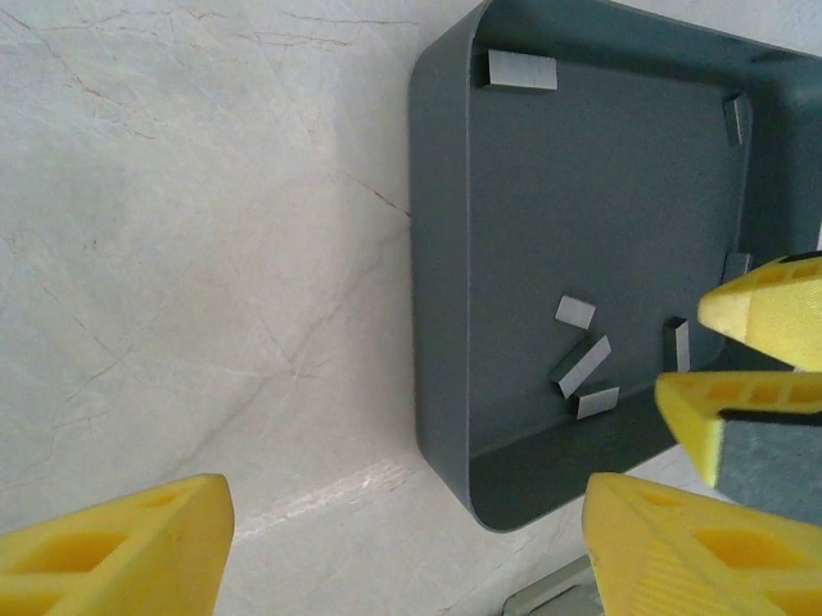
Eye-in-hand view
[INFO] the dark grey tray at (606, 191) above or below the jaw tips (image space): above
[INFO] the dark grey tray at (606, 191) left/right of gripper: right
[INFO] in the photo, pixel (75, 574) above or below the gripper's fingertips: below
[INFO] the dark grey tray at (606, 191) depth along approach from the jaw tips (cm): 17.4
